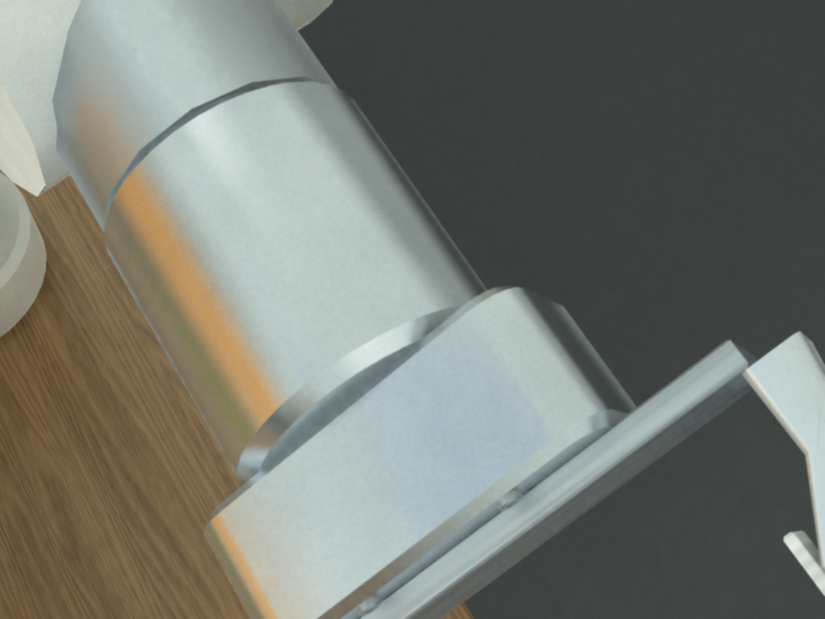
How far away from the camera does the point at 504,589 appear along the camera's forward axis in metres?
1.219

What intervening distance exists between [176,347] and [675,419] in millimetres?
99

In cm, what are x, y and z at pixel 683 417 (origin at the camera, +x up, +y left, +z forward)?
(-1.9, -4.8, 22.8)

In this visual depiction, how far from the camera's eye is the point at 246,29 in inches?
10.63

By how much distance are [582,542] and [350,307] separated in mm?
1047

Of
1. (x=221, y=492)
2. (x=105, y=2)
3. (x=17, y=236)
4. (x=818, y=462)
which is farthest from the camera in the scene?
(x=17, y=236)

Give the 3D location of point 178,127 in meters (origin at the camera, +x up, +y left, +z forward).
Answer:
(0.036, 0.047, 0.255)

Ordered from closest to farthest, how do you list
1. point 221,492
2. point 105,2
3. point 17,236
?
point 105,2 → point 221,492 → point 17,236

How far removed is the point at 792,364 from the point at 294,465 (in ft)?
0.305

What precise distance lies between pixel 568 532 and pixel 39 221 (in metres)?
0.740

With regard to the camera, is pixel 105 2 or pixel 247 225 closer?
pixel 247 225

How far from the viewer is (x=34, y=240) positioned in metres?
0.610

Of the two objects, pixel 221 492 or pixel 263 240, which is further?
pixel 221 492

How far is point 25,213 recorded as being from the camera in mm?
608

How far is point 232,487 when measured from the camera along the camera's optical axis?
0.559m

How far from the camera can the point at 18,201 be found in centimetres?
61.2

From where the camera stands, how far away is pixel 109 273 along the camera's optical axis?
0.627m

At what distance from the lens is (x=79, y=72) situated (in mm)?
269

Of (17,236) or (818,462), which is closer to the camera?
(818,462)

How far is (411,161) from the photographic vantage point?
5.006ft

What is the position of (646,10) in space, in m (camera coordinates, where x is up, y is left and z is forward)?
(0.385, -0.302, 1.654)

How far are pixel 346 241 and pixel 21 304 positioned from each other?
0.401 metres

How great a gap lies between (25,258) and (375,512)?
1.335 ft
